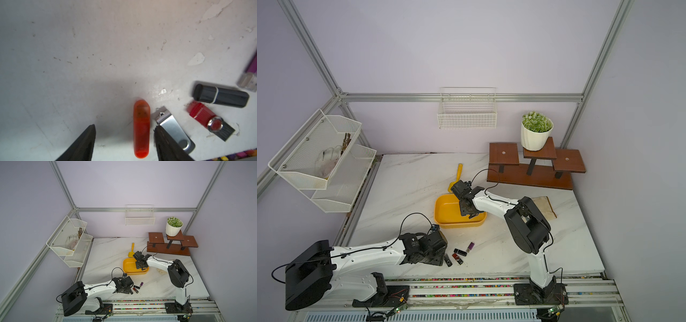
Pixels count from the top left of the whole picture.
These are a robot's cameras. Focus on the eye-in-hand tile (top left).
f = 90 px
Aligning the TCP with the orange flash drive seen at (142, 128) requires a shift to the right.
